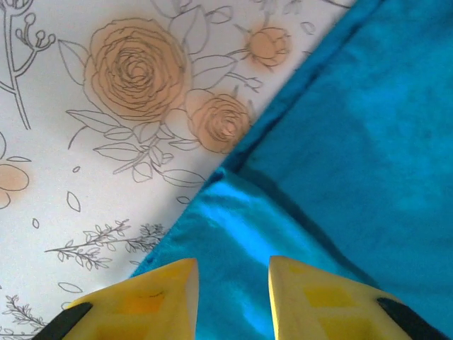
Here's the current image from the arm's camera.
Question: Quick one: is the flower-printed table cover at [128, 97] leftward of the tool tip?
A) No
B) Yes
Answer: B

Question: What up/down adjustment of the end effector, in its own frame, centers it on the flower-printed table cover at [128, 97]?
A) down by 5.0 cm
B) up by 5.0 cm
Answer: B

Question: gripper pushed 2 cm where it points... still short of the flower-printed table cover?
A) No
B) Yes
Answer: B

